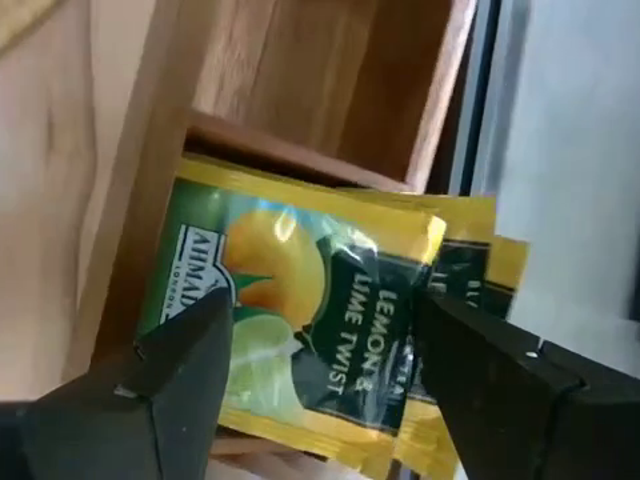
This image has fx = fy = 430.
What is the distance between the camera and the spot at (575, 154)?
1.639 metres from the camera.
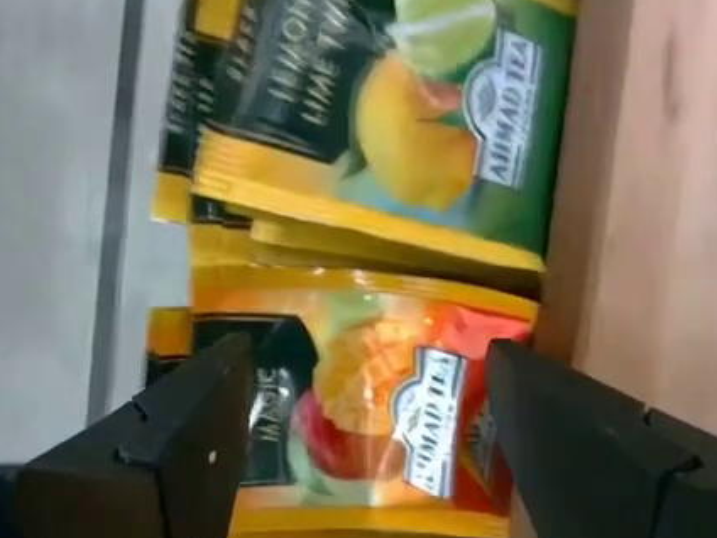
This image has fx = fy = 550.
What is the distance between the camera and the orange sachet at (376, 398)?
0.128 metres from the camera.
